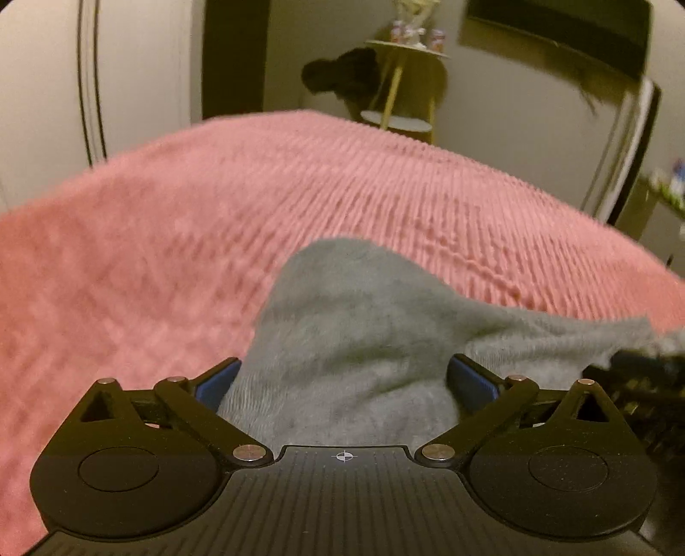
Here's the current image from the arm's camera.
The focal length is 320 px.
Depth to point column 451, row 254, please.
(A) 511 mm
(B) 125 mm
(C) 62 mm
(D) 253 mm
(D)

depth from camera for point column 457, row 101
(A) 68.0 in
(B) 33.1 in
(A)

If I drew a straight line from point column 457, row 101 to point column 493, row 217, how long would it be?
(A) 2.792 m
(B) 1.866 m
(B)

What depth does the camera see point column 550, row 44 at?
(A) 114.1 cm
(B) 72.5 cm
(A)

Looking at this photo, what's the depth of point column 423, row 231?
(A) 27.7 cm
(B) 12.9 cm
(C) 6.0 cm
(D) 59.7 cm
(A)

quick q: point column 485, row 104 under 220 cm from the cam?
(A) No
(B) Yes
(B)

